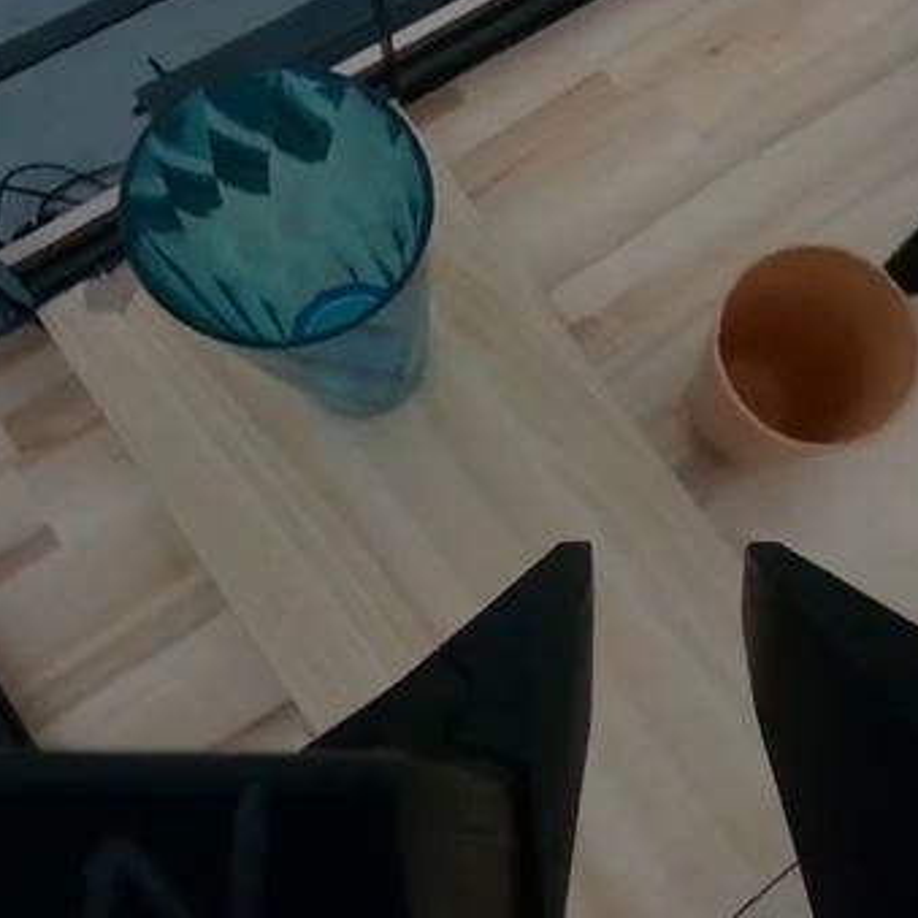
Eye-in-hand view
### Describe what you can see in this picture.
A clear blue-teal cup stands on a pale wooden board, and an orange cup stands to the right of the board on a wooden surface. Two dark gripper fingers reach in from the bottom of the view. Some dark edging and thin black cables are visible at the upper left.

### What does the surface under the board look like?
It has a wood grain made up of strips in lighter and darker shades.

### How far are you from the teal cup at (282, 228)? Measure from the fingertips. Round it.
28 centimeters

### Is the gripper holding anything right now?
No, its fingers are open with nothing between them but the view of the wood below.

